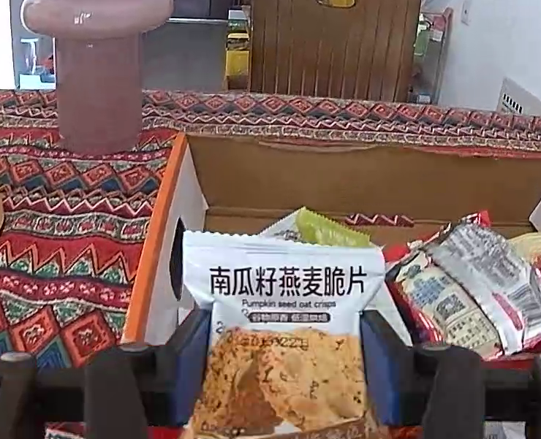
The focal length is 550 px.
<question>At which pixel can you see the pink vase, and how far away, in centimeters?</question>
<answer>(96, 52), 47.6 cm</answer>
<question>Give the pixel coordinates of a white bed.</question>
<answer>I don't see any white bed in this image.</answer>
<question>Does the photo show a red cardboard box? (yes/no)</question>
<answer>yes</answer>
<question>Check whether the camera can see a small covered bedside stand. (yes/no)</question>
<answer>no</answer>
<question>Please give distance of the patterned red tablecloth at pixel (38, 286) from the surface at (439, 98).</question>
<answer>Best guess: 205.2 cm.</answer>
